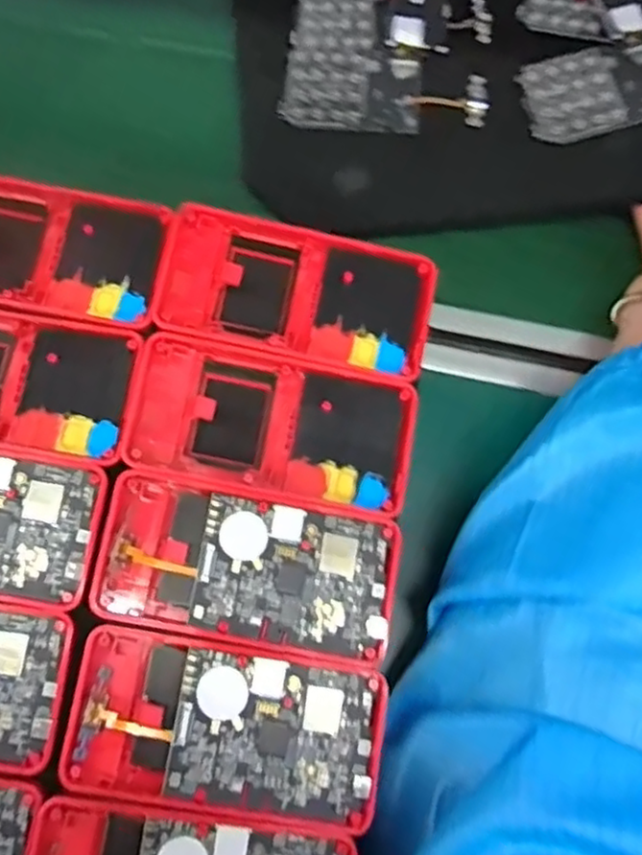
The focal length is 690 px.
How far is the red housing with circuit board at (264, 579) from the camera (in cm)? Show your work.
Opposite edges: (101, 542), (394, 595)
Real span ≈ 12.3 cm
Span in pixels = √((394 − 101)² + (595 − 542)²) = 298 px
Distance from the camera = focal length × real span / span in pixels = 690 × 12.3 / 298 = 28.5 cm
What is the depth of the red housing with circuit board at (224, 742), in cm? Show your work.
Opposite edges: (71, 705), (379, 751)
Real span ≈ 12.3 cm
Span in pixels = √((379 − 71)² + (751 − 705)²) = 311 px
Distance from the camera = focal length × real span / span in pixels = 690 × 12.3 / 311 = 27.3 cm
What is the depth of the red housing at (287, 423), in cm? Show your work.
Opposite edges: (134, 395), (411, 451)
Real span ≈ 12.6 cm
Span in pixels = √((411 − 134)² + (451 − 395)²) = 283 px
Distance from the camera = focal length × real span / span in pixels = 690 × 12.6 / 283 = 30.7 cm
